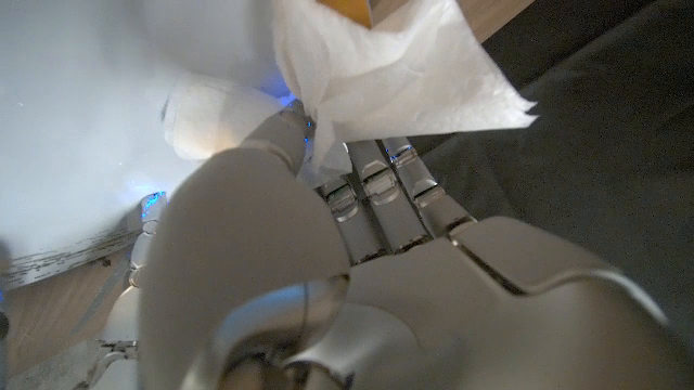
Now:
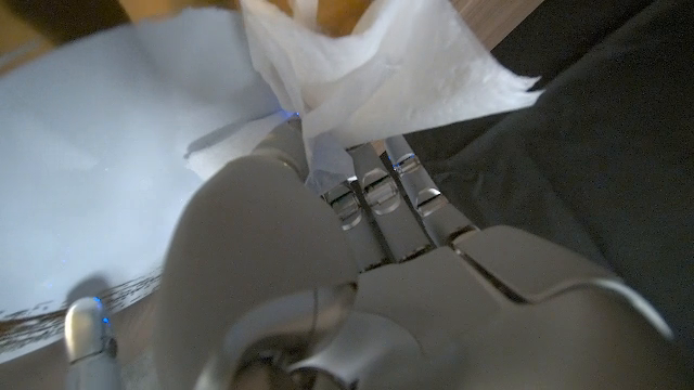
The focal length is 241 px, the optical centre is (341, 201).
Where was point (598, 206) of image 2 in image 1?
[530, 183]
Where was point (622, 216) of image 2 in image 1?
[549, 193]
